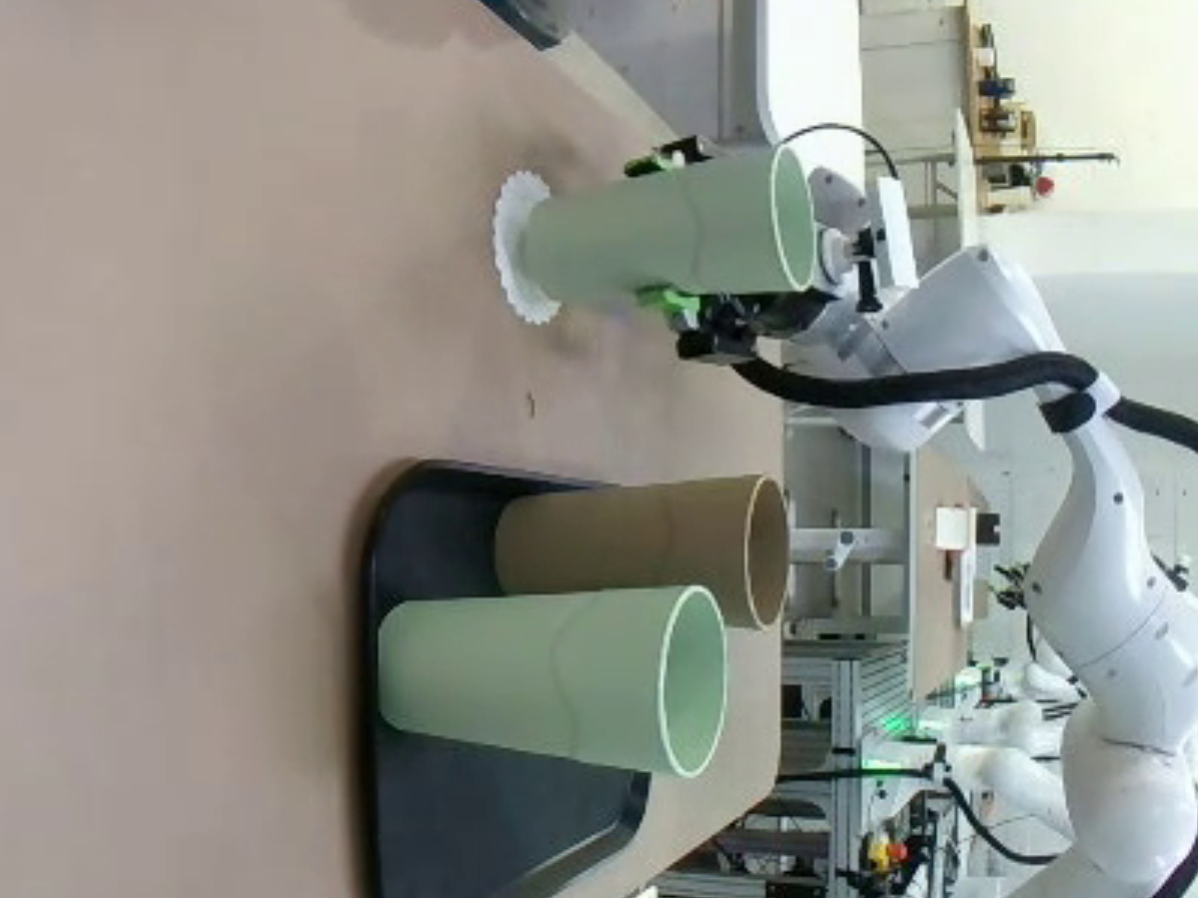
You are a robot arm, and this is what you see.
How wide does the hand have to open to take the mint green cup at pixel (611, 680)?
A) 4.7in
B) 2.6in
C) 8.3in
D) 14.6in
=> B
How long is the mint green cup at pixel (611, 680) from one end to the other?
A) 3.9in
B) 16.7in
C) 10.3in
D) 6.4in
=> D
